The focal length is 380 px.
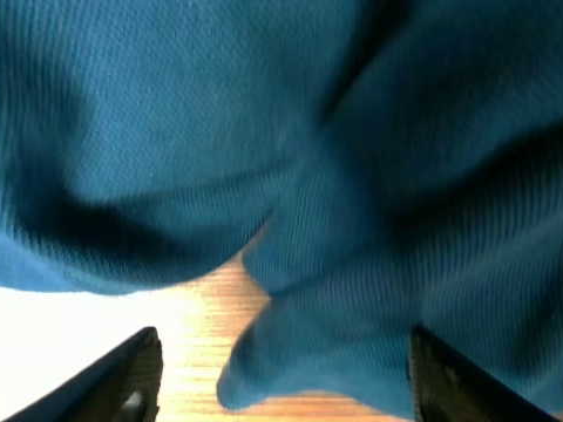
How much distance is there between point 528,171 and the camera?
98 millimetres

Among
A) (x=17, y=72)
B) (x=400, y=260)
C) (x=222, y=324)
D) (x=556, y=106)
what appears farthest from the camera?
(x=222, y=324)

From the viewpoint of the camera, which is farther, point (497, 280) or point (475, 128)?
point (497, 280)

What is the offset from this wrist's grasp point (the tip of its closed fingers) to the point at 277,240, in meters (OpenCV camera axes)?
(-0.002, -0.024, 0.034)

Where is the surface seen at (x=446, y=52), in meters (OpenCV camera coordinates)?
(0.041, -0.040, 0.094)

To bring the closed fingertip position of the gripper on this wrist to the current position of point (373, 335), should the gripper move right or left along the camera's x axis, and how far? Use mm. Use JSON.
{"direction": "right", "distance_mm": 29}

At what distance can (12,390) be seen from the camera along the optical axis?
6.11 inches

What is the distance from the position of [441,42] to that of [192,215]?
3.16 inches

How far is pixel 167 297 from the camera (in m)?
0.145

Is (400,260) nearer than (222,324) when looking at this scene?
Yes

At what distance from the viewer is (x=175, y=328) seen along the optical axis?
0.497 ft

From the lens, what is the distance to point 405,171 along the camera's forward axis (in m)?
0.107

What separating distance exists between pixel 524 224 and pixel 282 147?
0.230 feet

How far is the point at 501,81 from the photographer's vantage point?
9.2cm

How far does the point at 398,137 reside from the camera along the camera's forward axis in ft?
0.344

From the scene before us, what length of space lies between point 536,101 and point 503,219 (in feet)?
0.102

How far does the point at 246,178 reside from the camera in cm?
11.1

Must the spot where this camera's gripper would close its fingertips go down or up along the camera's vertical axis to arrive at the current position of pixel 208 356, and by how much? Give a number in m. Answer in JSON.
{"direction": "down", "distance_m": 0.027}

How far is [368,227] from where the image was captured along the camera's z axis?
0.379 feet

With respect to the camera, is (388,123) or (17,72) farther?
(388,123)

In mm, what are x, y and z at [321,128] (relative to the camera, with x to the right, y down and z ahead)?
(12, -24, 110)

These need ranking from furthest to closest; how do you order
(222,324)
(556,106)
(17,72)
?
(222,324)
(556,106)
(17,72)

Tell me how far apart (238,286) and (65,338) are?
0.071 meters

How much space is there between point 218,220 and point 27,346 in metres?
0.098

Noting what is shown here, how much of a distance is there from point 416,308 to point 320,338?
33 mm

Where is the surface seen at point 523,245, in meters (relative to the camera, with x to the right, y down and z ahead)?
(0.071, 0.010, 0.109)

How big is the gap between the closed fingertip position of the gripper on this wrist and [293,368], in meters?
0.046
